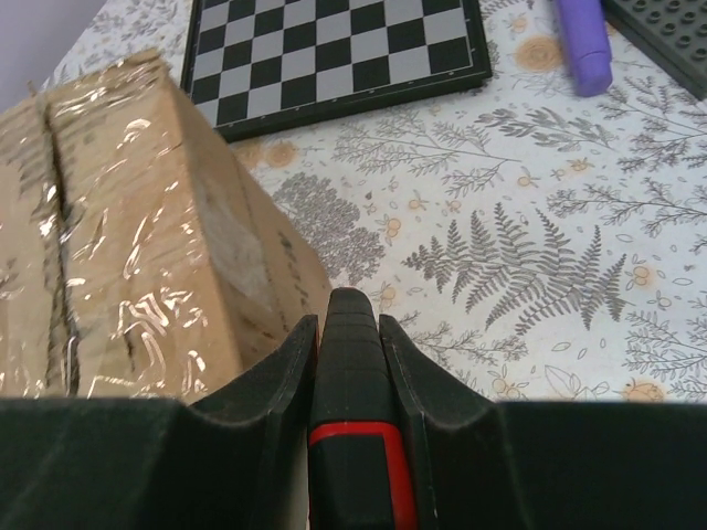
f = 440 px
Q1. Assess if the point at x=615, y=315 is at a larger distance from the camera than the point at x=361, y=187. Answer in JSON.
A1. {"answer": false}

Q2. Given the point at x=336, y=213 and the point at x=117, y=421, return the one farther from the camera. Answer in JSON.
A2. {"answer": "point at x=336, y=213"}

Q3. Measure the straight-line distance from the point at x=557, y=330 to the point at x=361, y=187. Report lengths in m. Answer in JSON.
A3. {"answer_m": 0.196}

